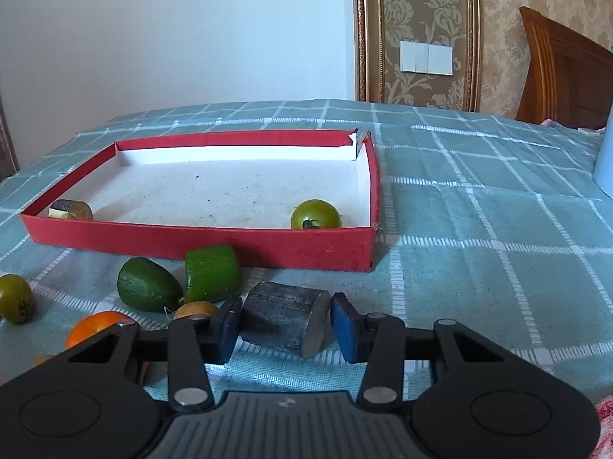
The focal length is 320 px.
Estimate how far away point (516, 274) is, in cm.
18.4
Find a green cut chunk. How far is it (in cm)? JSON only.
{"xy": [212, 272], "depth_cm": 17.6}
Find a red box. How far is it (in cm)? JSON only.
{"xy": [202, 239], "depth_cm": 19.9}
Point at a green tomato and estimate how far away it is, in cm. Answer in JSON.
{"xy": [315, 215], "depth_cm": 20.8}
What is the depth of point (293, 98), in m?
0.895
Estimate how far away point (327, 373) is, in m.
0.142
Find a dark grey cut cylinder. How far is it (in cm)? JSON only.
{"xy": [285, 318], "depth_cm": 11.9}
